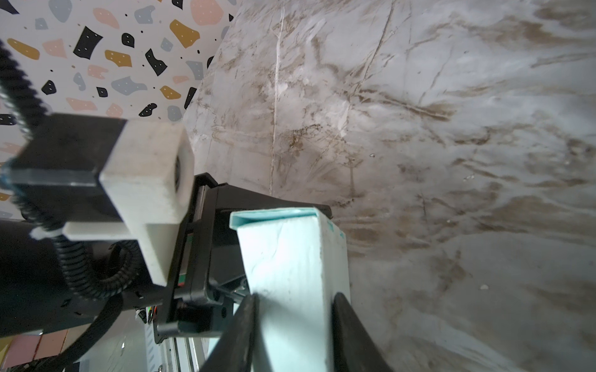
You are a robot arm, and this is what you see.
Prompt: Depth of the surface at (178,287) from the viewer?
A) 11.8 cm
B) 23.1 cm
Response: A)

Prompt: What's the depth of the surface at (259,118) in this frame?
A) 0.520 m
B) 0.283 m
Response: B)

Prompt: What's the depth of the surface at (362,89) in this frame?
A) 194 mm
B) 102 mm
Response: A)

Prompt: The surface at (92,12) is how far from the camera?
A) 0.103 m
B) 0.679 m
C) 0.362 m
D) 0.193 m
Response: C)

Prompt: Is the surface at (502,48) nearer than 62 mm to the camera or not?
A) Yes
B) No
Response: B)

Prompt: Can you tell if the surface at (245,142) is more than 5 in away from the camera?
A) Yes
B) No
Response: A)

